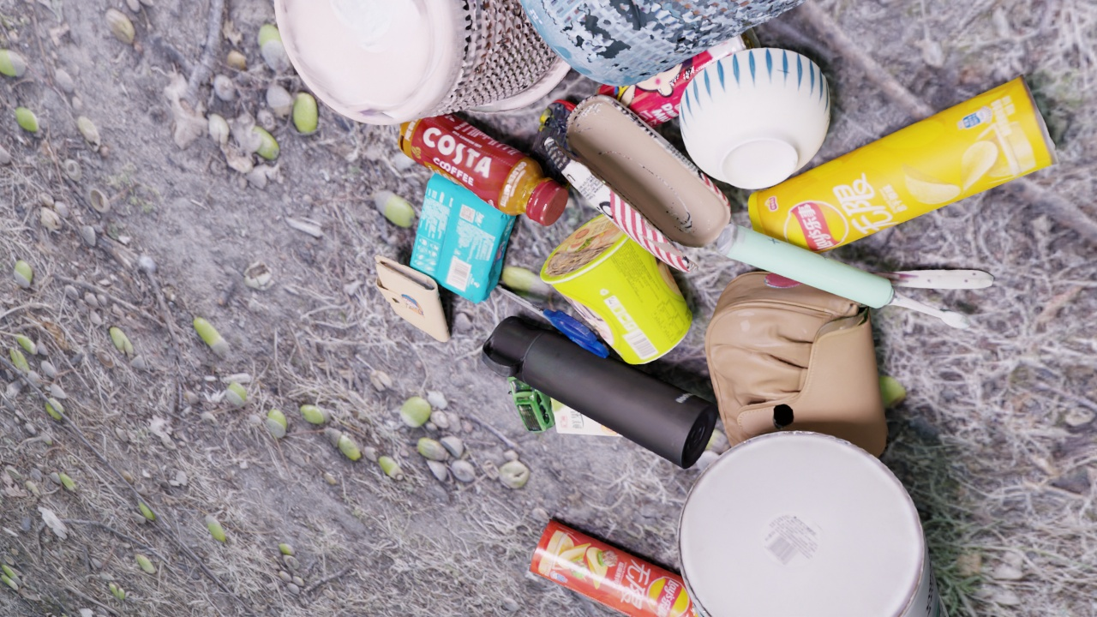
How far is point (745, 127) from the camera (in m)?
0.582
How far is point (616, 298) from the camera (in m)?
0.689
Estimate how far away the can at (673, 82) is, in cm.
65.0
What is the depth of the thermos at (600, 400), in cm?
78.5
